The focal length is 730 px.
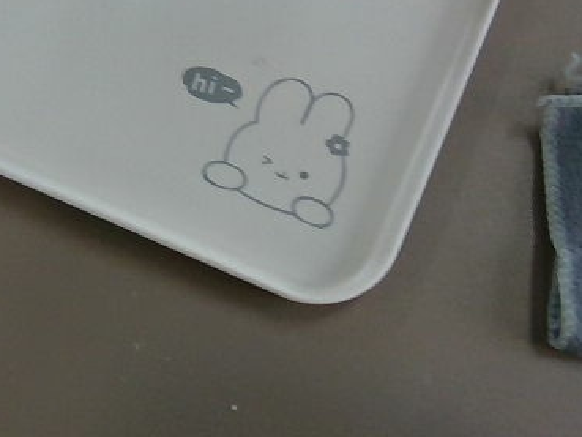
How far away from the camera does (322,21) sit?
0.344 metres

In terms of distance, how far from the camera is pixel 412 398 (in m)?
0.292

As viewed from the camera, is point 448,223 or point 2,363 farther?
point 448,223

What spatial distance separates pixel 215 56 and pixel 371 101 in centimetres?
7.4

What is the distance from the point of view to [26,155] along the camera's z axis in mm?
309

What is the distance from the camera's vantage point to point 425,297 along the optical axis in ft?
1.004

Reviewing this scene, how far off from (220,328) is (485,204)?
12.6 centimetres

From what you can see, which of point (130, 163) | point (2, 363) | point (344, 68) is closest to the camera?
point (2, 363)

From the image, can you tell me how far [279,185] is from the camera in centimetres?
31.5

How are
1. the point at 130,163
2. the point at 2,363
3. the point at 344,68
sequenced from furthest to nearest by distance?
the point at 344,68 > the point at 130,163 > the point at 2,363

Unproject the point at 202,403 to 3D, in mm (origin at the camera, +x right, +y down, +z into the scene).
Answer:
(-35, 72, 283)

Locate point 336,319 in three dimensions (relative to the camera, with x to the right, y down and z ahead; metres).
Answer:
(0.019, 0.041, 0.299)

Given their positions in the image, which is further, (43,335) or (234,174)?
(234,174)

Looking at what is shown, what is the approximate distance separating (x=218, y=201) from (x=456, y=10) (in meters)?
0.147

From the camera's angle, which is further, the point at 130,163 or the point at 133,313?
the point at 130,163

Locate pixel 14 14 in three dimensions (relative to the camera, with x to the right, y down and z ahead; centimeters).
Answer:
(-12.8, -9.4, 33.1)

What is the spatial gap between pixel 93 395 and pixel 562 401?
185 mm

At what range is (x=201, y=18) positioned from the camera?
0.339 meters

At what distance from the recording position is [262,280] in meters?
0.291

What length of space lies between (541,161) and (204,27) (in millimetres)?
163

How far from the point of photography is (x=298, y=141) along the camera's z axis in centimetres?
32.2

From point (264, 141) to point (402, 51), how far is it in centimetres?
7.9

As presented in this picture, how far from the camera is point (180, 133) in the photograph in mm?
319
